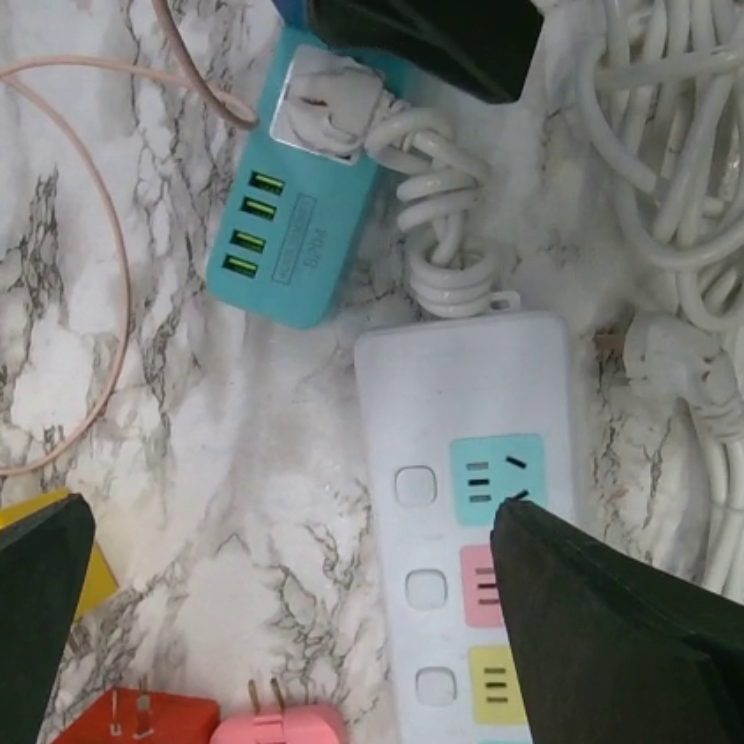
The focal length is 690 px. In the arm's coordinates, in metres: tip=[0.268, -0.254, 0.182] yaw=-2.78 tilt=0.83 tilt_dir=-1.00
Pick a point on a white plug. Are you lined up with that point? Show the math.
White plug: pixel (674, 360)
Where the gripper would land, going straight down: (382, 455)
Error right in the image ≈ 0.107 m
Error up in the image ≈ 0.038 m
Image right, in the arm's axes = (cos(yaw), sin(yaw)) = (cos(-2.78), sin(-2.78)) = (-0.935, -0.354)
Image up, in the arm's axes = (-sin(yaw), cos(yaw)) = (0.354, -0.935)
Move = error right × image right + error up × image up = 0.107 × (-0.935, -0.354) + 0.038 × (0.354, -0.935) = (-0.087, -0.073) m
Goal = tip + move = (0.268, -0.254) + (-0.087, -0.073) = (0.181, -0.327) m
Length of the move = √((-0.087)² + (-0.073)²) = 0.114 m
Lined up (within 0.02 m)? 0.114 ≥ 0.02, so no
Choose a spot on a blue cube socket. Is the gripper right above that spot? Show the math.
Blue cube socket: pixel (297, 203)
Where the gripper would land, going straight down: (382, 455)
Error right in the image ≈ -0.028 m
Error up in the image ≈ 0.095 m
Image right, in the arm's axes = (cos(yaw), sin(yaw)) = (cos(-2.78), sin(-2.78)) = (-0.935, -0.354)
Image up, in the arm's axes = (-sin(yaw), cos(yaw)) = (0.354, -0.935)
Move = error right × image right + error up × image up = -0.028 × (-0.935, -0.354) + 0.095 × (0.354, -0.935) = (0.060, -0.079) m
Goal = tip + move = (0.268, -0.254) + (0.060, -0.079) = (0.328, -0.333) m
Length of the move = √(0.060² + (-0.079)²) = 0.099 m
Lined up (within 0.02 m)? 0.099 ≥ 0.02, so no
